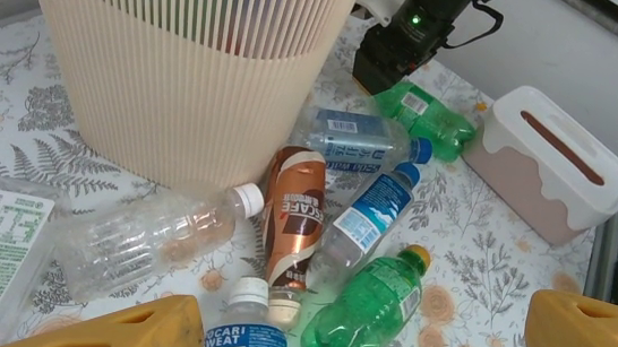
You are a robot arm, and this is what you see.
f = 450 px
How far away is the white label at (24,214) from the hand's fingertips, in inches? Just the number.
13.6

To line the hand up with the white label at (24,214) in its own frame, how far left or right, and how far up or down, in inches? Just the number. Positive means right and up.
(-10.0, -4.5)

